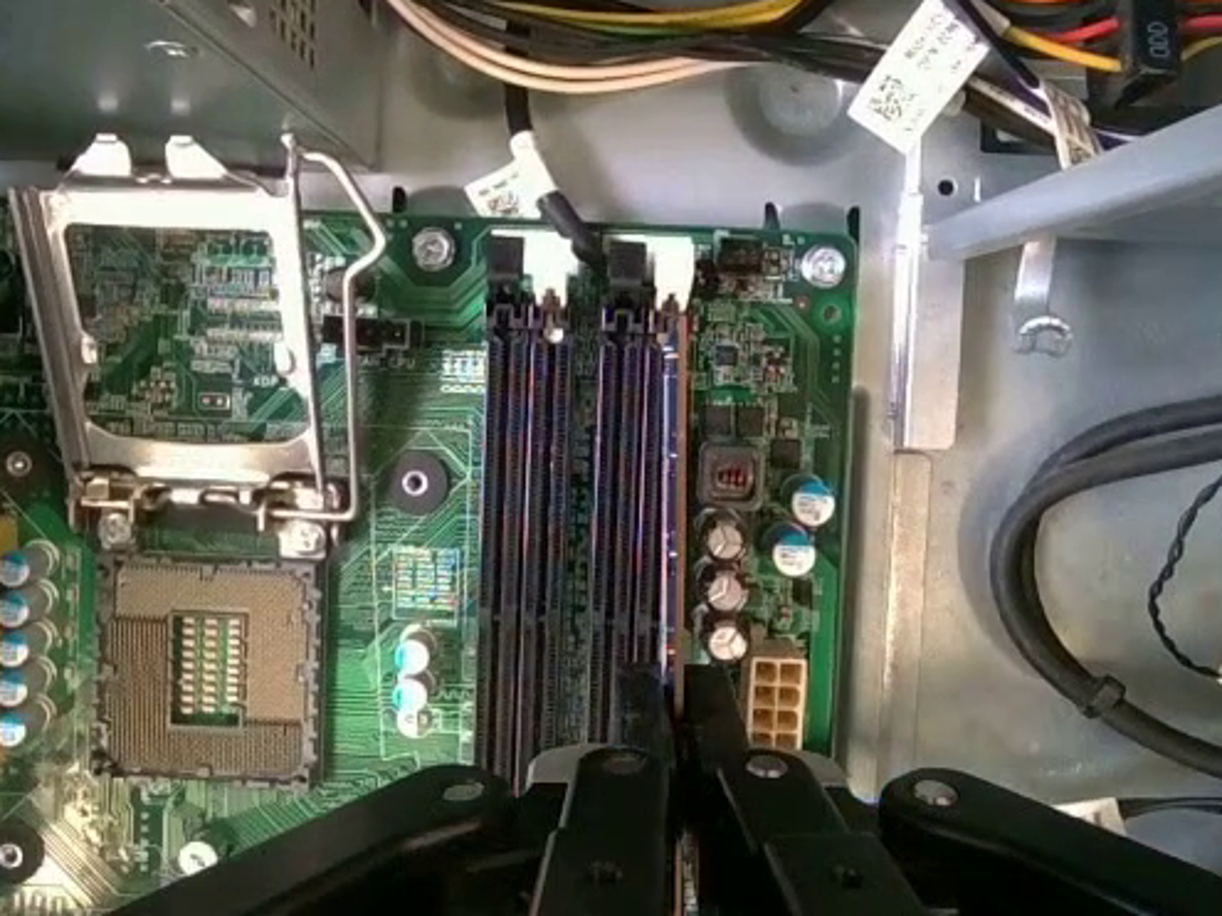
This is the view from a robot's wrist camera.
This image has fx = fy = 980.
The ram is fixed in place; which horizontal direction should the open processor socket be shifted to reach it?
[A] right
[B] left
Answer: [A]
Does the width of the open processor socket exceed 2 centimetres?
[A] No
[B] Yes
Answer: [B]
